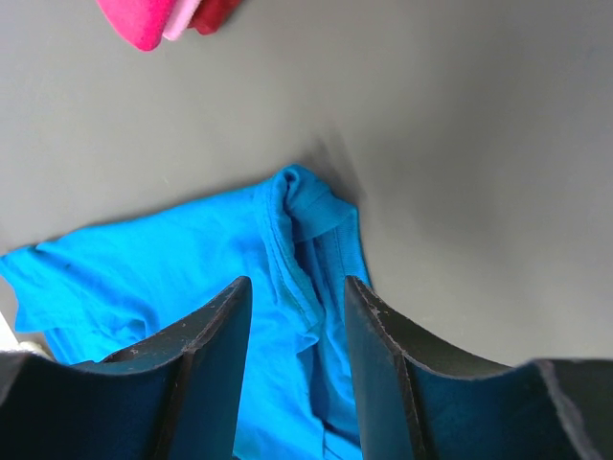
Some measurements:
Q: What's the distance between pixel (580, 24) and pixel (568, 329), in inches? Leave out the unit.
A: 4.1
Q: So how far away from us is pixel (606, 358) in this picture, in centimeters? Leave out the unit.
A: 13.9
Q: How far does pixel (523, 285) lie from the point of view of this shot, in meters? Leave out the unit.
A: 0.143
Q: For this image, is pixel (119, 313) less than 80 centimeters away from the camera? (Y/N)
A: Y
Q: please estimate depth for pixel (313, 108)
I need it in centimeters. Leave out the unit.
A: 17.0
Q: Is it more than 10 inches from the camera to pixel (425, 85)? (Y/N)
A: N
